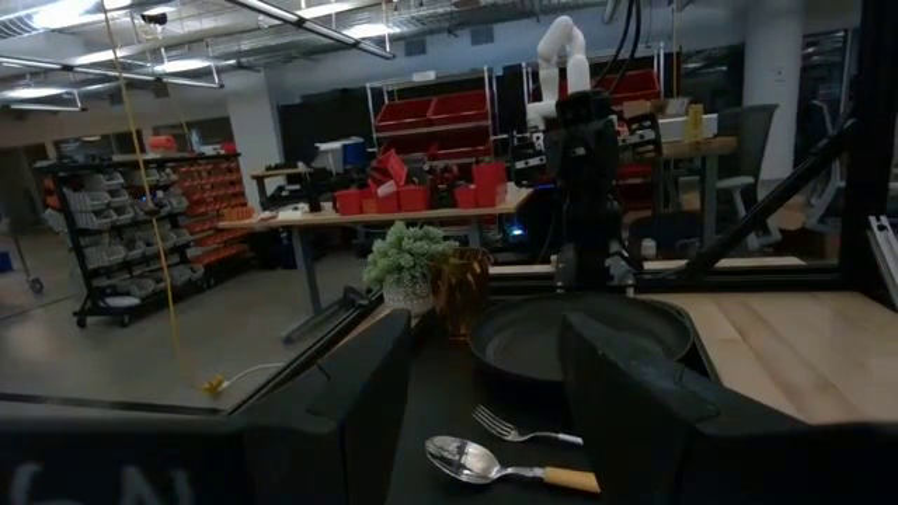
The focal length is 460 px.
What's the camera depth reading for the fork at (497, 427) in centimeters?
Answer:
42.4
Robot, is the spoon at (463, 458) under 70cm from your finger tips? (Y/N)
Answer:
Y
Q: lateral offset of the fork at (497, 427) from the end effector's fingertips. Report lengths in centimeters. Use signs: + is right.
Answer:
3.1
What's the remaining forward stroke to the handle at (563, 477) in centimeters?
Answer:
16.7
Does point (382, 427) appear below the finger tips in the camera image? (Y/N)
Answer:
Y
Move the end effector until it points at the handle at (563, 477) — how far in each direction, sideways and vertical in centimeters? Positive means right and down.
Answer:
(7.3, 21.7)
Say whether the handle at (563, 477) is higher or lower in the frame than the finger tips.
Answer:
lower
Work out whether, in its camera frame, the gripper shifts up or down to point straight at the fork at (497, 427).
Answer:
down
